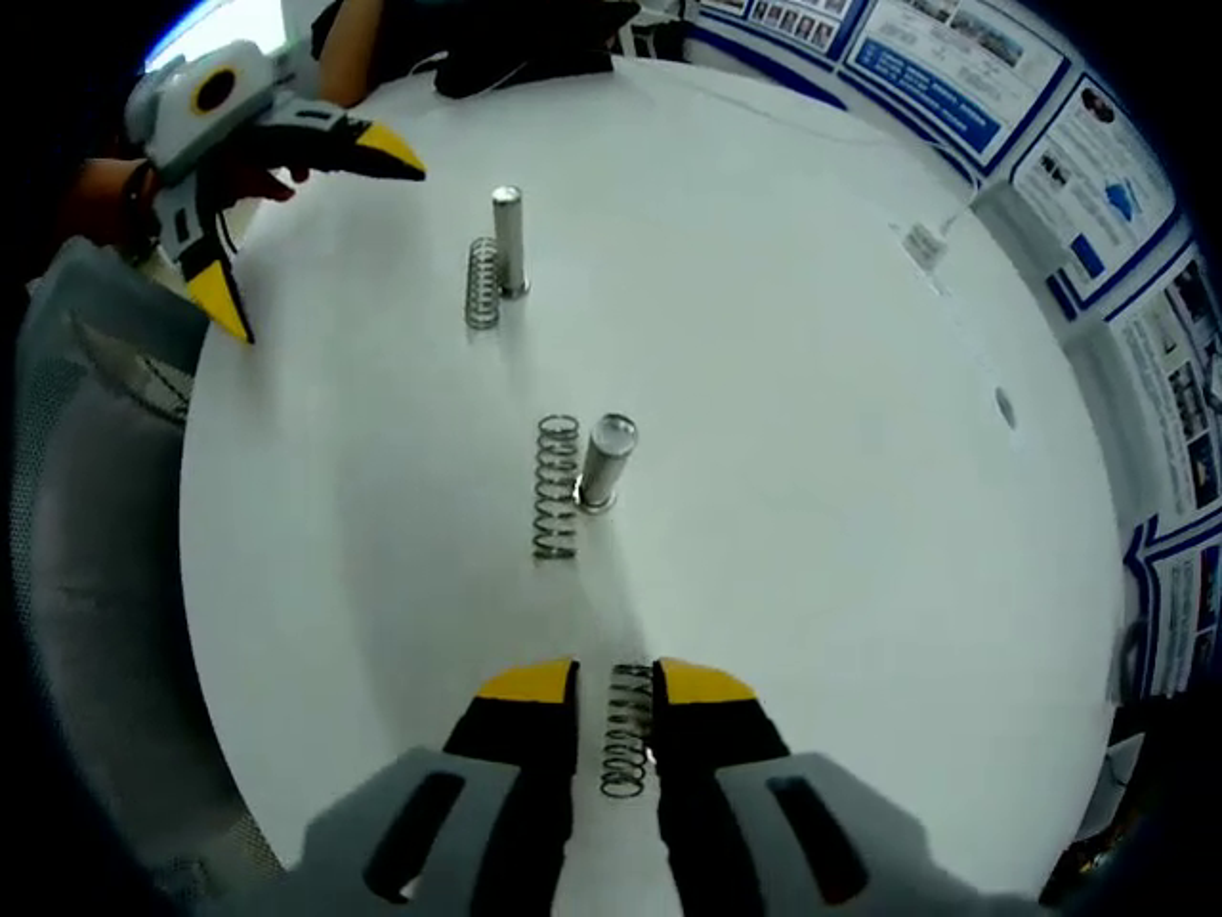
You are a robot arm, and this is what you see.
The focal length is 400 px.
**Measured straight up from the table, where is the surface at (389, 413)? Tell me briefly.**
It's 0.000 m up.

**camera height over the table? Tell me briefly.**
The camera is at 0.147 m.

